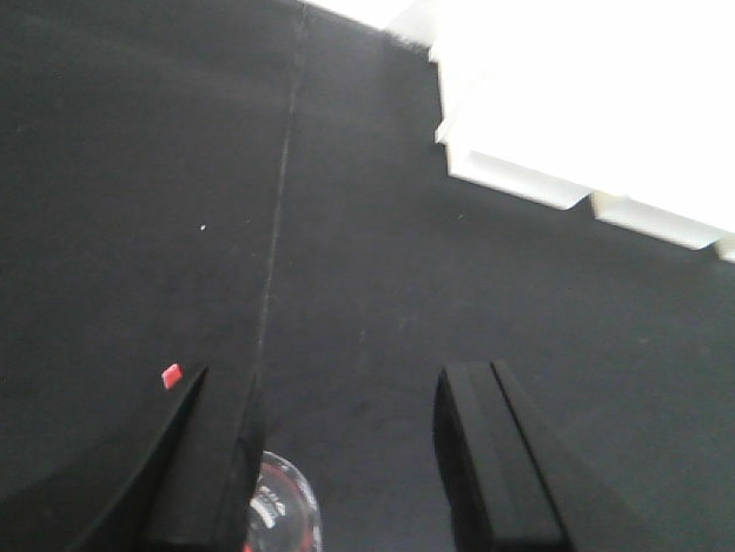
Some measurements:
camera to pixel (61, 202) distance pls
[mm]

367

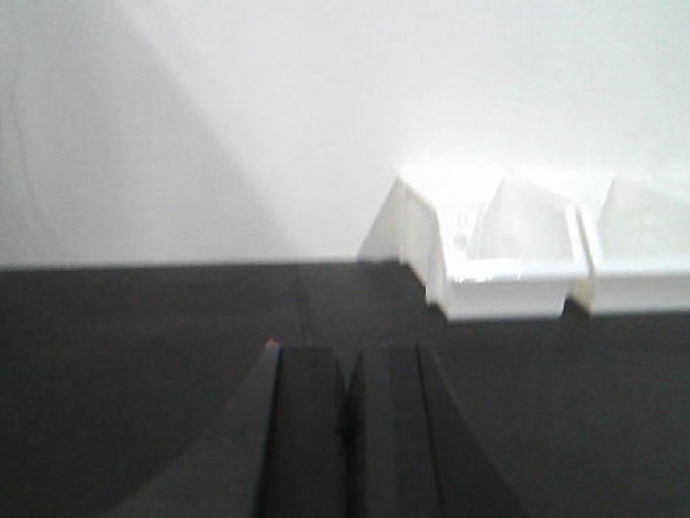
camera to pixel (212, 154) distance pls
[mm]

802

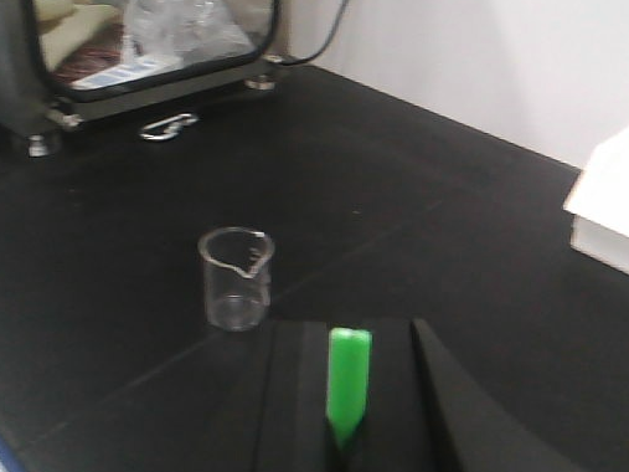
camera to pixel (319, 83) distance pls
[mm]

1056

